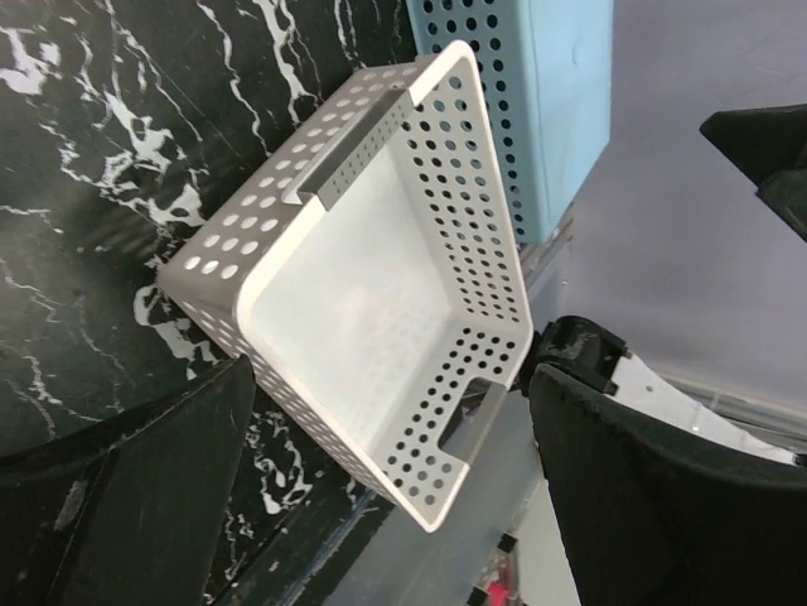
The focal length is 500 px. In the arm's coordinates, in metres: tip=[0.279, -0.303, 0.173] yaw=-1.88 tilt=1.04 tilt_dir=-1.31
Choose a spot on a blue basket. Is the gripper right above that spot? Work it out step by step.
Blue basket: pixel (542, 49)
Where the gripper would land: (237, 316)
Error right in the picture ≈ 0.278 m
Error up in the picture ≈ 0.113 m
Picture right, in the arm's axes = (cos(yaw), sin(yaw)) = (cos(-1.88), sin(-1.88)) = (-0.304, -0.953)
Picture up, in the arm's axes = (-sin(yaw), cos(yaw)) = (0.953, -0.304)
Move = error right × picture right + error up × picture up = 0.278 × (-0.304, -0.953) + 0.113 × (0.953, -0.304) = (0.023, -0.299) m
Goal = tip + move = (0.279, -0.303) + (0.023, -0.299) = (0.302, -0.602) m
Length of the move = √(0.023² + (-0.299)²) = 0.300 m
Lined up (within 0.02 m)? 0.300 ≥ 0.02, so no
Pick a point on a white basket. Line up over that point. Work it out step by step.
White basket: pixel (357, 268)
Where the gripper would land: (237, 316)
Error right in the picture ≈ 0.168 m
Error up in the picture ≈ -0.039 m (measured parallel to the ground, though from here the point appears above the landing spot)
Picture right, in the arm's axes = (cos(yaw), sin(yaw)) = (cos(-1.88), sin(-1.88)) = (-0.304, -0.953)
Picture up, in the arm's axes = (-sin(yaw), cos(yaw)) = (0.953, -0.304)
Move = error right × picture right + error up × picture up = 0.168 × (-0.304, -0.953) + (-0.039) × (0.953, -0.304) = (-0.088, -0.148) m
Goal = tip + move = (0.279, -0.303) + (-0.088, -0.148) = (0.191, -0.451) m
Length of the move = √((-0.088)² + (-0.148)²) = 0.172 m
Lined up to begin with (within 0.02 m)? 0.172 ≥ 0.02, so no
